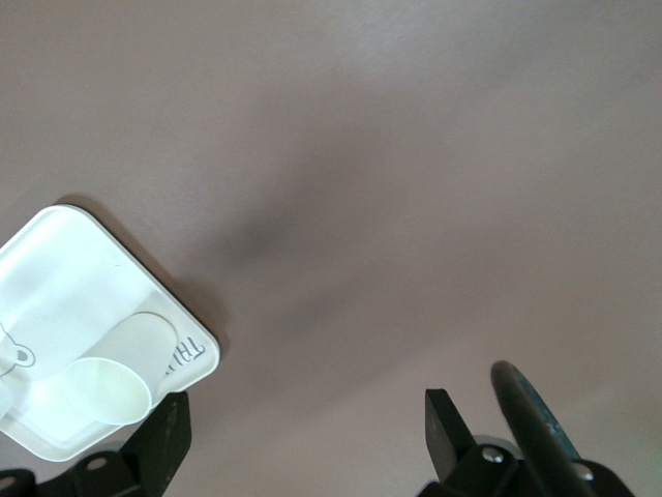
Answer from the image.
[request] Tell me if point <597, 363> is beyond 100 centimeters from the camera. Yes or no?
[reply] no
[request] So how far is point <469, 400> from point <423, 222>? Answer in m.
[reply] approximately 0.211 meters
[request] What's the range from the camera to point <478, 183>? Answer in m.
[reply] approximately 0.328 meters
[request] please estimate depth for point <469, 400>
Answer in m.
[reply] approximately 0.424 meters
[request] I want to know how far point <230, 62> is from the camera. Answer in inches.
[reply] approximately 11.9 inches
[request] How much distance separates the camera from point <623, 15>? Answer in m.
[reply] approximately 0.274 meters
